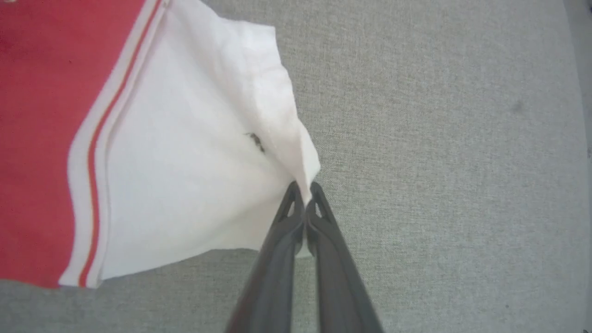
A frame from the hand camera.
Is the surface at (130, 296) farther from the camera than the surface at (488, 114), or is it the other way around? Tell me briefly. The surface at (488, 114), by depth.
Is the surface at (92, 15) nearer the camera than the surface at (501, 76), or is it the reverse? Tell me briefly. The surface at (92, 15), I think.
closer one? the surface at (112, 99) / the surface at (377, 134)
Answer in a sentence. The surface at (112, 99) is closer.
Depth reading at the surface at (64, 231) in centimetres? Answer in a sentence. I'd estimate 10.6 cm.
